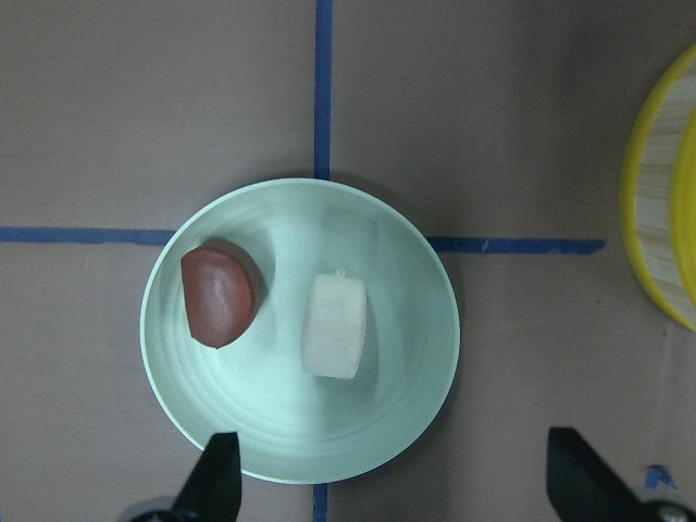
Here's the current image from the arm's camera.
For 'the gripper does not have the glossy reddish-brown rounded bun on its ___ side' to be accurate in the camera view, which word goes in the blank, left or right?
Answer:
Right
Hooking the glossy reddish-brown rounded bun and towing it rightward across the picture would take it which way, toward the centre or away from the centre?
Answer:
Toward the centre
